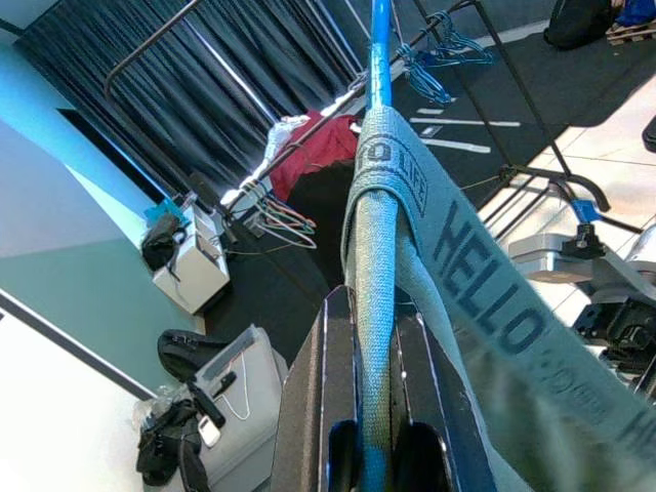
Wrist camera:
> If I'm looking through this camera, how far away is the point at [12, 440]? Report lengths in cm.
97.9 centimeters.
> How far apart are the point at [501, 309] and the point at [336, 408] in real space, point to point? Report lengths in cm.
11.4 centimeters
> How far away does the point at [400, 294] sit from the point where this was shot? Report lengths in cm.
Somewhere near 9.2 centimeters.
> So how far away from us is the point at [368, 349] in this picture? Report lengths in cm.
7.9 centimeters or so.
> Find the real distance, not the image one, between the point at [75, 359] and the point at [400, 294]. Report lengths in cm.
I get 151.7 centimeters.
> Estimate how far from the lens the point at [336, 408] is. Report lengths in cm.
Its depth is about 6.6 centimeters.
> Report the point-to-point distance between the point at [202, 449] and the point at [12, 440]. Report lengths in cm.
Roughly 43.9 centimeters in a straight line.
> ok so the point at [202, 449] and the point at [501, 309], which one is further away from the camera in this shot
I think the point at [202, 449].
